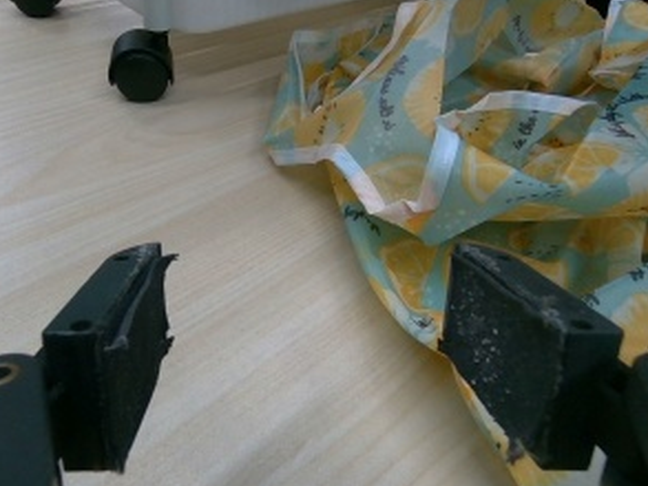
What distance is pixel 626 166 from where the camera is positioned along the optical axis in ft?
0.573

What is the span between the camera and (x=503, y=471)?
0.153 m

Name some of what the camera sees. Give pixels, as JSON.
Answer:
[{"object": "fruit-print cloth bag", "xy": [562, 142]}]

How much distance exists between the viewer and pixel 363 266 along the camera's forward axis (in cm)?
19.1

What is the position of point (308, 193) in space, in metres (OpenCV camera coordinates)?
(-0.008, -0.025, 0.239)

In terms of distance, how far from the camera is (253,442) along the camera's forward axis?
141mm

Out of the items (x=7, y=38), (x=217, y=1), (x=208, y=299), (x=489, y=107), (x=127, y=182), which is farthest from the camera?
(x=7, y=38)

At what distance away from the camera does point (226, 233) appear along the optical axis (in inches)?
8.10

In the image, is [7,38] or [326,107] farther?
[7,38]

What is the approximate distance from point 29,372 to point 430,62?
0.609 ft

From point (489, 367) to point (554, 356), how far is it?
1.8cm

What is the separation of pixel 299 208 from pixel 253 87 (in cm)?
12.8

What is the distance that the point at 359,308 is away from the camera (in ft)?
0.623

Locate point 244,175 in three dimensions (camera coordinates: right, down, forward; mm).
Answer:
(-41, -34, 239)

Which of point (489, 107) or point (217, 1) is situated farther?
point (217, 1)

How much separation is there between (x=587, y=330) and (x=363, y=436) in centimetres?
9.5

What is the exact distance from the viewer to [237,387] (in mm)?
153

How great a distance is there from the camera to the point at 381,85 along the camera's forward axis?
0.201 metres
